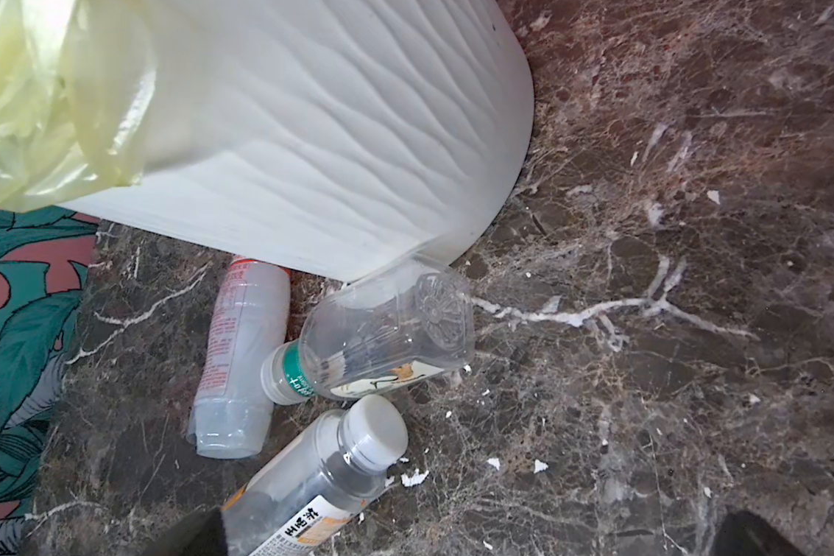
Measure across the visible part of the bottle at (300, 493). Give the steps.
Real size ≈ 5.5 cm
Opposite edges: (271, 460), (334, 532)
Size in pixels = √((334 − 271)² + (532 − 460)²) = 96 px
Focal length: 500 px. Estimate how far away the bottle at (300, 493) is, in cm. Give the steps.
Depth = focal length × real size / size in pixels = 500 × 5.5 / 96 = 28.6 cm
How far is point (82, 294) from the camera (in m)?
0.631
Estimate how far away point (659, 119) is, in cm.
29.1
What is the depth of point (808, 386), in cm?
22.0
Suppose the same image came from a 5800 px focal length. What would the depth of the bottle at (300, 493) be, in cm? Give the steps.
Depth = focal length × real size / size in pixels = 5800 × 5.5 / 96 = 332.3 cm
